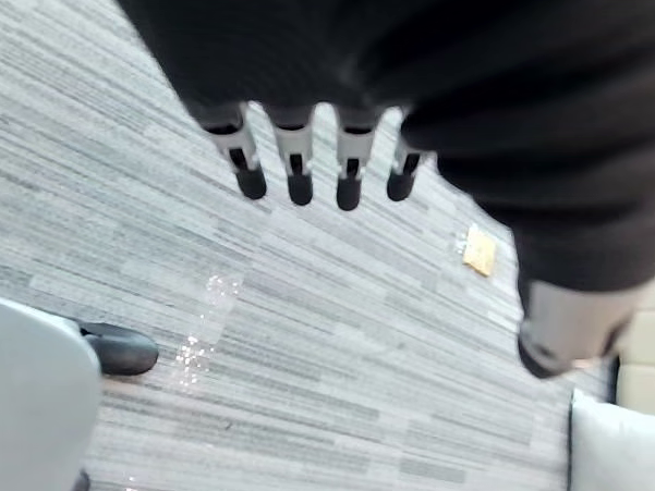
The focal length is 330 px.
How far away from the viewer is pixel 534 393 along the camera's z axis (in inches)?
39.09

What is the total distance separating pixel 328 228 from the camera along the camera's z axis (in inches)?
28.93

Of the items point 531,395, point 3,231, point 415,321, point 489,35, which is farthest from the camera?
point 531,395

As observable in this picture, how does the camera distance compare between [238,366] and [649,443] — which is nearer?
[238,366]

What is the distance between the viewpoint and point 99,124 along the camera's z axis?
22.23 inches

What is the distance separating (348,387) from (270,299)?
25.5cm

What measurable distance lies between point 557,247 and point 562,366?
0.087 metres

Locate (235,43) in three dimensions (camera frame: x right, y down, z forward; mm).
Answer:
(-32, -70, 117)

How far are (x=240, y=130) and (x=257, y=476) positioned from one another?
2.091 ft

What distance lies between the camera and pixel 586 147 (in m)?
0.106

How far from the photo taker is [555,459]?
39.22 inches

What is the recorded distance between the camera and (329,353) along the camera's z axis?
0.689 meters

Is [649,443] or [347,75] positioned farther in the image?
[649,443]

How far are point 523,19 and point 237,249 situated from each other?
610 mm

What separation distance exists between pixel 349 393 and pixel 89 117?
0.702 m

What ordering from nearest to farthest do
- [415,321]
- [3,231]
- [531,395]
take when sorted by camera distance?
1. [3,231]
2. [415,321]
3. [531,395]

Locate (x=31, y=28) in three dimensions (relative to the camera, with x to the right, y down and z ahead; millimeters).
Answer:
(-479, -350, 541)

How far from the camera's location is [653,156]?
102mm

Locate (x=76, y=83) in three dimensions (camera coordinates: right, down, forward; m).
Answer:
(-0.415, -0.268, 0.560)

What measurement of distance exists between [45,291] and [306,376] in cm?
45.5

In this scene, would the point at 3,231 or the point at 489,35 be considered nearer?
the point at 489,35

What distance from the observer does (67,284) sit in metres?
0.507

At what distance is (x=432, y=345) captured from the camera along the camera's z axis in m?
0.825
